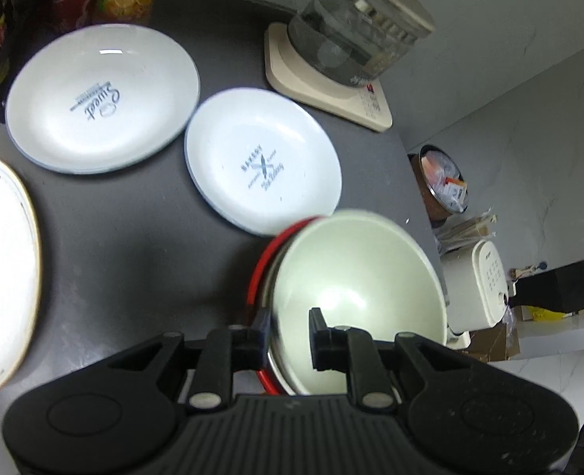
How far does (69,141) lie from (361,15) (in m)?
0.334

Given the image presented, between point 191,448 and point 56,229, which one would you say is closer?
point 191,448

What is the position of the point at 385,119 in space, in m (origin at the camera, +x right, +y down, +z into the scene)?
(0.152, -0.193, 0.441)

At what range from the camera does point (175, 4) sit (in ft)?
1.009

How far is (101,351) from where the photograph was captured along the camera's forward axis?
18.9 cm

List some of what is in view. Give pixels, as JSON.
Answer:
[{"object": "gold-edged plate", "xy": [2, 273]}]

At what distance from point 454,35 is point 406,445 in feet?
2.442

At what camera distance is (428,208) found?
78.2 cm

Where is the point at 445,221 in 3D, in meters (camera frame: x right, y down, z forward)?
(0.499, -0.056, 0.869)

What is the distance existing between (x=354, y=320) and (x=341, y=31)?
0.316 metres

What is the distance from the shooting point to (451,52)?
0.537 metres

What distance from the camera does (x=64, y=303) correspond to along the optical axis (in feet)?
0.600

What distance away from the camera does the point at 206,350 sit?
0.275 ft

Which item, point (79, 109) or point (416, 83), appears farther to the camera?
point (416, 83)

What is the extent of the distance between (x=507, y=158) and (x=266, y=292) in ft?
3.196

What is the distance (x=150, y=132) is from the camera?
0.247m

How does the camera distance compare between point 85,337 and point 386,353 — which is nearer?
point 386,353

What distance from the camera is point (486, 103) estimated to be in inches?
30.66
